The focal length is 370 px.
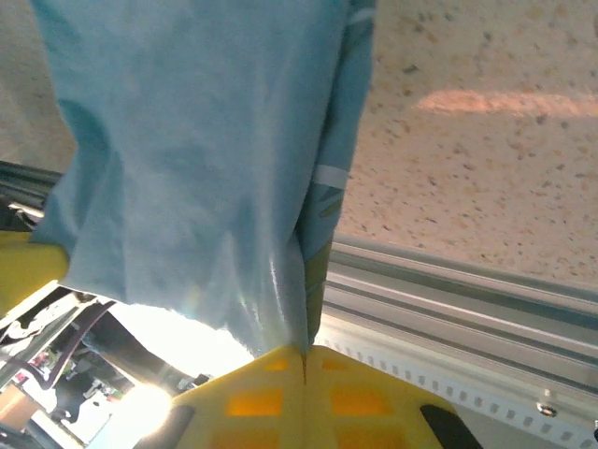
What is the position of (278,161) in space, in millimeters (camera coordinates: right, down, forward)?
(-7, -21, 116)

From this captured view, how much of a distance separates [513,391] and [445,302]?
92 mm

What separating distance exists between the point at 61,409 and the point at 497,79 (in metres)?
5.188

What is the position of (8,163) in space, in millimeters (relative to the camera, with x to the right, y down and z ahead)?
(-376, -84, 467)

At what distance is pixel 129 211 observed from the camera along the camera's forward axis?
8.07 inches

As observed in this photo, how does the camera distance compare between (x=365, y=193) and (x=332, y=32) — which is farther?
(x=365, y=193)

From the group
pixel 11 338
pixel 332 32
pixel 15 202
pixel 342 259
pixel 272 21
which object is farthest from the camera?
pixel 15 202

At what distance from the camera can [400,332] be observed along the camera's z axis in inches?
10.40

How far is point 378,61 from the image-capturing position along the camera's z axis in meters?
0.138

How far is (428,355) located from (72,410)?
495.2cm

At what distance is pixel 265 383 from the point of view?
0.231ft

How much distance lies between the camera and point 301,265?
4.41 inches

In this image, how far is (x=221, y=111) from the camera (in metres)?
0.170

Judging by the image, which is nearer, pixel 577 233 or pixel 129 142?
pixel 577 233

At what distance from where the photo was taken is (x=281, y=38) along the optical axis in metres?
0.135

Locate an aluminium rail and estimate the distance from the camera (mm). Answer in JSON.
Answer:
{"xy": [448, 299], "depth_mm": 214}

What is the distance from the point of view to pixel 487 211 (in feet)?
0.524

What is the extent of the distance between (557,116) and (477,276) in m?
0.093
